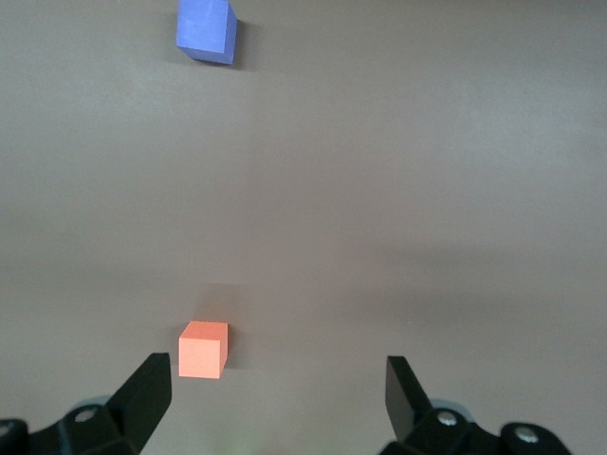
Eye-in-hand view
Fill the blank with right or left so the sentence is correct for the camera view: 'The gripper is not to the ___ of the orange block located at column 203, row 340.' Answer: left
If I flick the orange block located at column 203, row 340 sideways toward whichever left-or-right border of the image is farthest, does it go right or left? Answer: right
